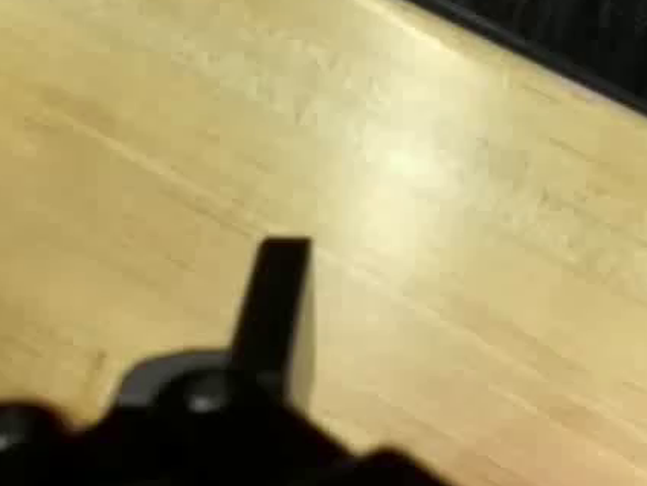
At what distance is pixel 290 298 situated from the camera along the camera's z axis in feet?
0.446

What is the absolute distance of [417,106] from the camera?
14.63 inches

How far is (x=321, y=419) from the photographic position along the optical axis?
397mm

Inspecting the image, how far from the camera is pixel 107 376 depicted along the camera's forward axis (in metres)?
0.418

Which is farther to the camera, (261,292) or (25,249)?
(25,249)

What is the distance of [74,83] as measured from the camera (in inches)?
15.98

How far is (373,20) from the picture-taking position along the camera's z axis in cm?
37.2

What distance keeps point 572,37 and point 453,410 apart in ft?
3.082

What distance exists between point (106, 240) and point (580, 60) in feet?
3.069

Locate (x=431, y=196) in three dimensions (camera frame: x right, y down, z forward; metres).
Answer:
(0.036, -0.016, 0.375)

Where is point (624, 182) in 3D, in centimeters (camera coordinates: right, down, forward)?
(9.8, -2.0, 35.6)

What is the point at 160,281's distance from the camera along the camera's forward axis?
0.407 m

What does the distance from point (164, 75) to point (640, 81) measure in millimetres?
937

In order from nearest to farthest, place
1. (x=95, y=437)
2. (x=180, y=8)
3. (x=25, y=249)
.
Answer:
(x=95, y=437), (x=180, y=8), (x=25, y=249)

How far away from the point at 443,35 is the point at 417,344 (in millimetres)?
105

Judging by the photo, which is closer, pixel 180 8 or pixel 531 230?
pixel 531 230

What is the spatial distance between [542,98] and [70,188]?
172 millimetres

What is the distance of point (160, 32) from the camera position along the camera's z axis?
1.293 feet

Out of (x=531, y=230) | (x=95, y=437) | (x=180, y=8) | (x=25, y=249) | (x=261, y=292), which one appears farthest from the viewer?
(x=25, y=249)

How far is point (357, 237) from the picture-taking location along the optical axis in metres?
0.384

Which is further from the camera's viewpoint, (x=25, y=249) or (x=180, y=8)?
(x=25, y=249)

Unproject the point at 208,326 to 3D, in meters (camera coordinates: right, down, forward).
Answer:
(-0.040, 0.029, 0.404)

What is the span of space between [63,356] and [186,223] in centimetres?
7.0
